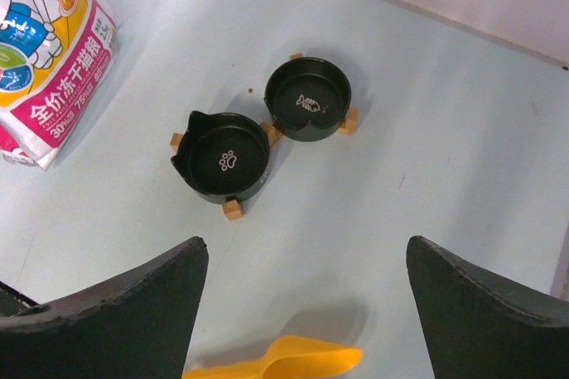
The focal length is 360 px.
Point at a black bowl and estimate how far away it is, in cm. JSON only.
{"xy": [307, 90], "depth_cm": 55.7}
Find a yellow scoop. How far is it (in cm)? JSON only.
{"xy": [300, 357], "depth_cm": 41.6}
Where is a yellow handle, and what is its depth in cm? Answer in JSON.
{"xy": [238, 376], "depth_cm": 42.3}
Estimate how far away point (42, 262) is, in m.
0.497
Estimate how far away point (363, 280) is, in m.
0.490
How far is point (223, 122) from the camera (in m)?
0.524
